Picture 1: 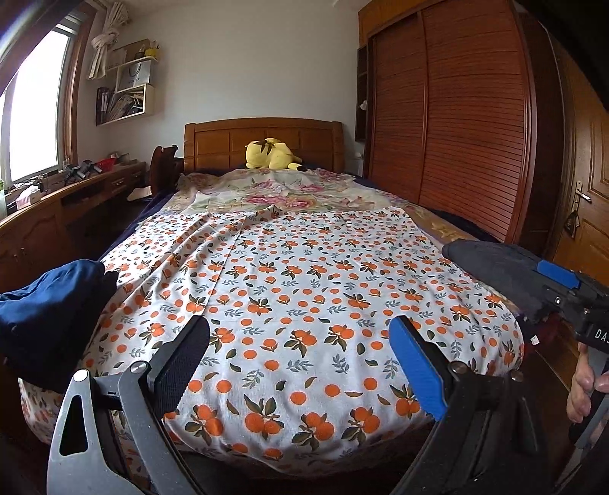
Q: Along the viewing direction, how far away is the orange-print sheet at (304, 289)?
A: 49.1 cm
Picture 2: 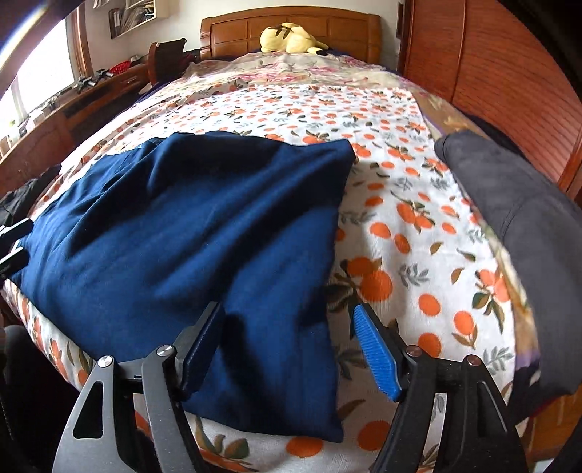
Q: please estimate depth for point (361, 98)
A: 49.1 cm
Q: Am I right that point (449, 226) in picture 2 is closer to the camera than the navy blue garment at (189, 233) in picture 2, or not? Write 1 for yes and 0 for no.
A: 0
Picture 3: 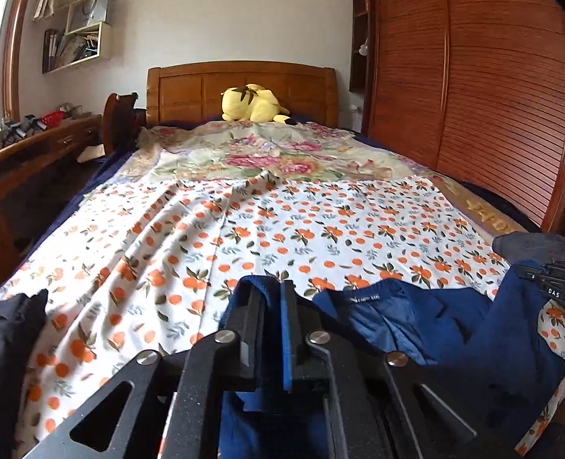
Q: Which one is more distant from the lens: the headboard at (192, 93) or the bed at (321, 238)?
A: the headboard
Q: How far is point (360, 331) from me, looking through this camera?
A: 29.3 cm
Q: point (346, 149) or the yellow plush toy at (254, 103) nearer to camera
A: point (346, 149)
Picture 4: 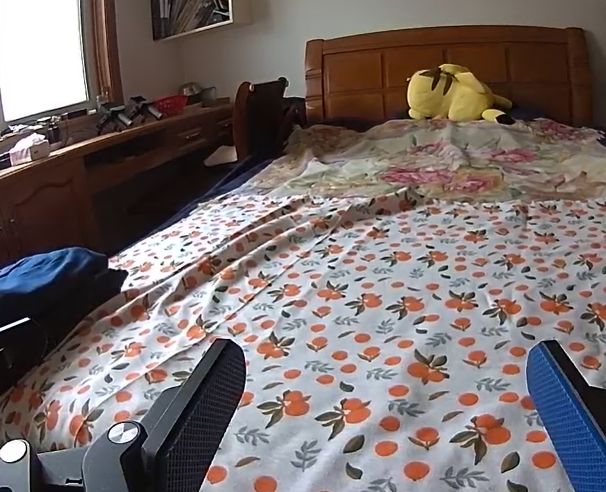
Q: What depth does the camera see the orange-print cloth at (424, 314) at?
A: 51.5 cm
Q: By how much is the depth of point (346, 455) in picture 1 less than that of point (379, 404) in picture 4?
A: 14.6 cm
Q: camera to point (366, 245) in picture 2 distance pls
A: 17.0 cm
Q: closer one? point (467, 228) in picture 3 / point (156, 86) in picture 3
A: point (467, 228) in picture 3
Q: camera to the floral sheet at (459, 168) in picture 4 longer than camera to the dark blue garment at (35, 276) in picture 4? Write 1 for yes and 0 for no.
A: 1
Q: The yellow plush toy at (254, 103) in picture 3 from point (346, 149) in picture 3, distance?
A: 69.3 cm
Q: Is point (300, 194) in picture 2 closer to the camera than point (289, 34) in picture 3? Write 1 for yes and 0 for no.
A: 1
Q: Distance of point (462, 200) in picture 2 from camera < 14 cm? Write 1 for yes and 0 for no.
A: 0
